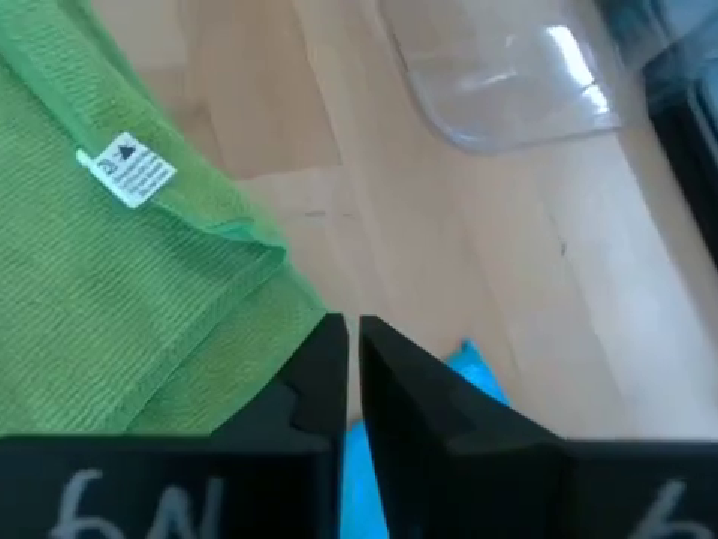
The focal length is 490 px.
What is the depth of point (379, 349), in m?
0.09
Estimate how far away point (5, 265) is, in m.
0.14
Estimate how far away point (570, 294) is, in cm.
21.7
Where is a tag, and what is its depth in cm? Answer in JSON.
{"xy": [126, 168], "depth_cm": 15.2}
